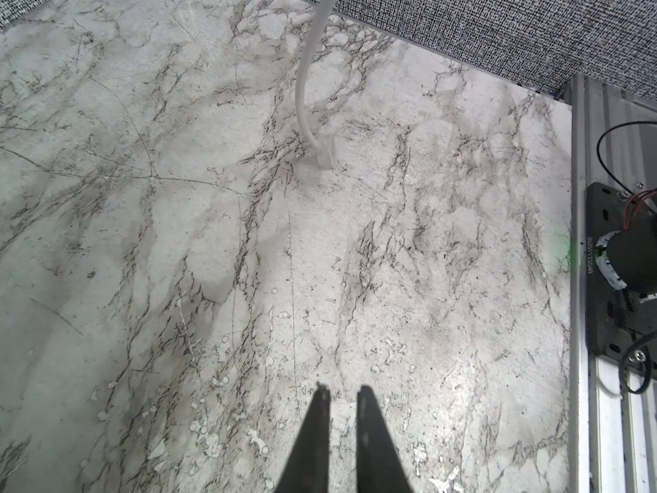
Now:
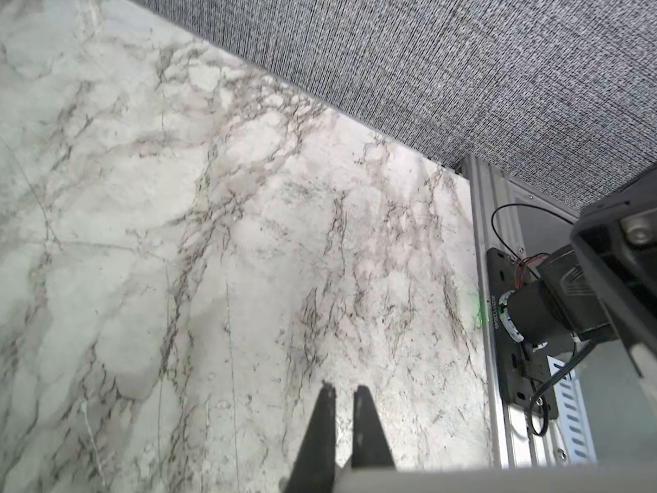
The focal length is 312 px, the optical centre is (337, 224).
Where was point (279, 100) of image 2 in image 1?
[344, 39]
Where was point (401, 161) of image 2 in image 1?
[480, 90]
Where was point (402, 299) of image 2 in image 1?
[469, 236]
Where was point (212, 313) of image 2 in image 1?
[276, 239]
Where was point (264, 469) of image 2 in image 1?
[318, 372]
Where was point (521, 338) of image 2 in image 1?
[623, 285]
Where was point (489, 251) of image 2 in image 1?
[590, 186]
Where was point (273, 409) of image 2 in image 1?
[327, 324]
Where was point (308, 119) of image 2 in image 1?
[373, 54]
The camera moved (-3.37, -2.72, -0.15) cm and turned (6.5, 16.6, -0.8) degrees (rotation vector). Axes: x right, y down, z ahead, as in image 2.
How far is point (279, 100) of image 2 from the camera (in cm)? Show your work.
Same point in image 1: (344, 39)
Lens distortion: small, but non-square pixels can throw off triangulation
Depth by eye ≈ 45.1 cm
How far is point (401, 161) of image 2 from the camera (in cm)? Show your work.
Same point in image 1: (480, 90)
Lens distortion: small, but non-square pixels can throw off triangulation
Depth by eye ≈ 49.3 cm
